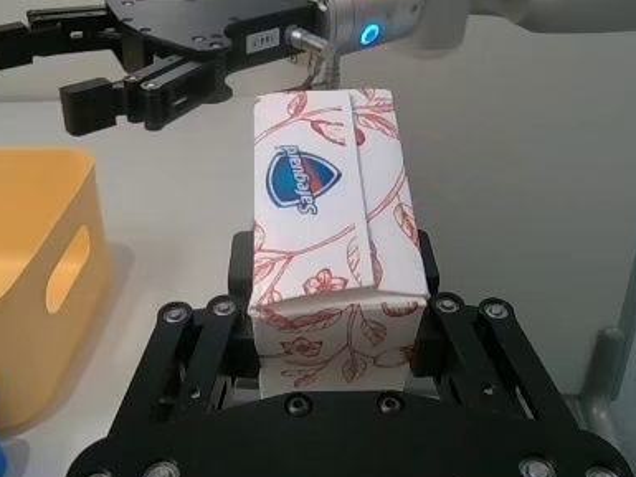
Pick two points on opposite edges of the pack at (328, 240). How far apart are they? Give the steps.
True size: about 3.9 cm
Endpoints: (255, 245), (416, 236)
Size in pixels = sqrt((416 - 255)^2 + (245 - 236)^2) = 161 px
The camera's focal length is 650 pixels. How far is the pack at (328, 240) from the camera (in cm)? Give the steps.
Distance = focal length * true size / size in pixels = 650 * 3.9 / 161 = 15.7 cm
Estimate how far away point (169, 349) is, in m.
0.146
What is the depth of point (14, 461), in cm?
43.8
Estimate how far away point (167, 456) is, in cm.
11.1
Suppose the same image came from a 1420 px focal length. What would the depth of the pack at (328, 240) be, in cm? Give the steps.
Distance = focal length * true size / size in pixels = 1420 * 3.9 / 161 = 34.4 cm
